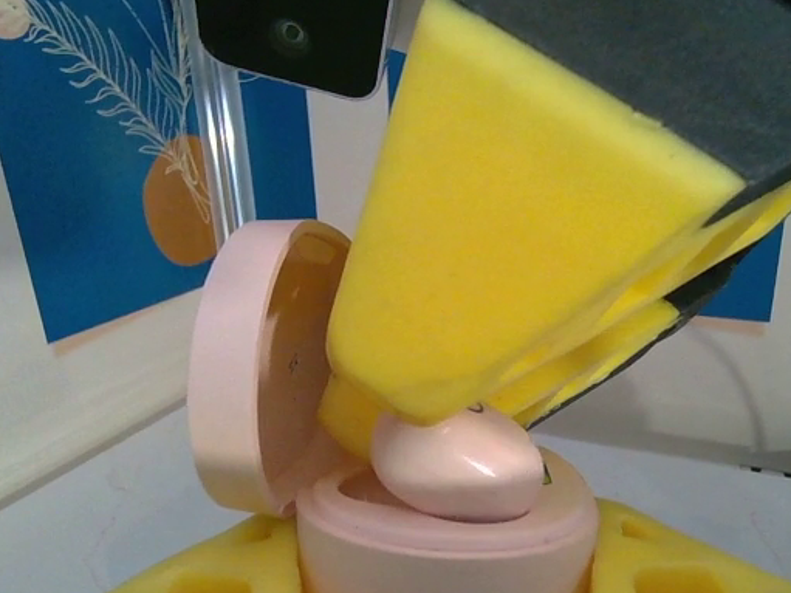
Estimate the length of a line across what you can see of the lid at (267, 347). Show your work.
True size ~ 3.5 cm
Endpoints: (264, 512), (270, 221)
Size in pixels = sqrt((270 - 264)**2 + (512 - 221)**2) = 291 px
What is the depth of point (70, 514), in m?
0.55
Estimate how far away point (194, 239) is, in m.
0.78
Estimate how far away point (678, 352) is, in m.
0.65
